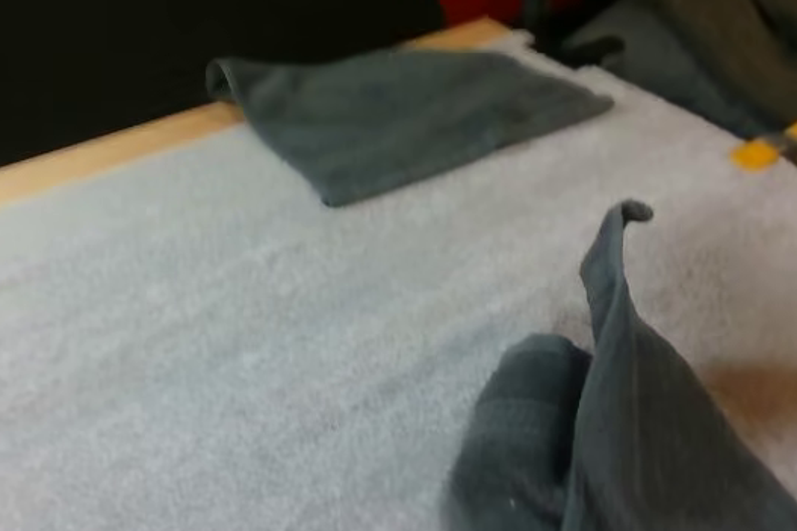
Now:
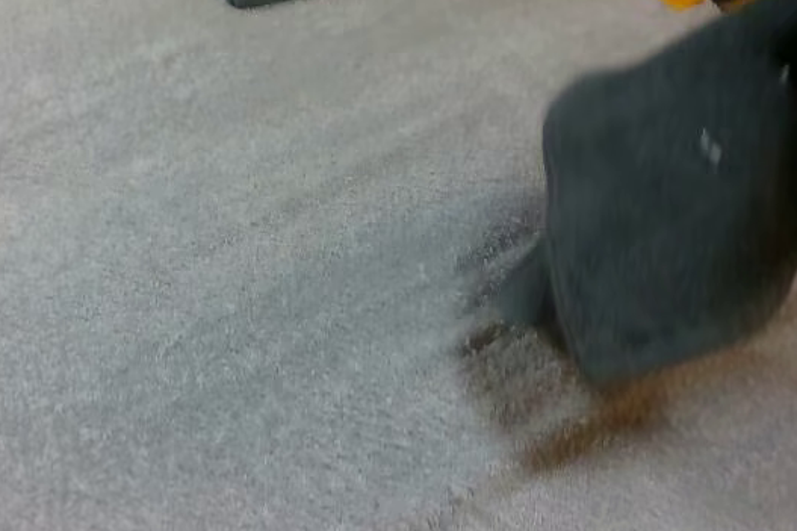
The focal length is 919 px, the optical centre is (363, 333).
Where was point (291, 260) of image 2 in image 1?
[391, 442]
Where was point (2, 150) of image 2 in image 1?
[126, 354]
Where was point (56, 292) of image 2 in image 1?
[176, 485]
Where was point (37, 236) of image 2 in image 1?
[157, 433]
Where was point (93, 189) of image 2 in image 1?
[206, 385]
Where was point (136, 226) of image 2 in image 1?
[247, 417]
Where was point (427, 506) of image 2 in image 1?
out of view
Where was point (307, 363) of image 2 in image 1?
out of view
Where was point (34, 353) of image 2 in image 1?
out of view
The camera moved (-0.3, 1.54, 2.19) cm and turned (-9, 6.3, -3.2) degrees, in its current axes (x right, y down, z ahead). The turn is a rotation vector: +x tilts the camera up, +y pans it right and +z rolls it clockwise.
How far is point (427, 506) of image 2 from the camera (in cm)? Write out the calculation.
In image 1: out of view, so can't triangulate
Depth by eye ≈ 36.8 cm
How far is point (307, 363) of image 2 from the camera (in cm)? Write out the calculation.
In image 1: out of view, so can't triangulate
Depth by eye ≈ 40.2 cm
